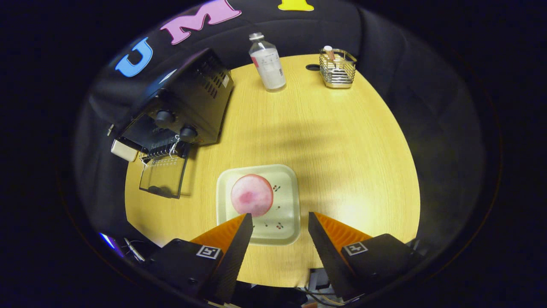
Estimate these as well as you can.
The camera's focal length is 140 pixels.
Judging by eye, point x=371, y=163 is 21 cm from the camera.
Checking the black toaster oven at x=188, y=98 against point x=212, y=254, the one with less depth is point x=212, y=254.
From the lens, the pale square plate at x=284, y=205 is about 22 cm away.
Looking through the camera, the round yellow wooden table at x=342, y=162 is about 22 cm away.
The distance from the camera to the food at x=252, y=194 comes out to 24 cm.
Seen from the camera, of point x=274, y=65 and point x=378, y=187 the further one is point x=274, y=65.
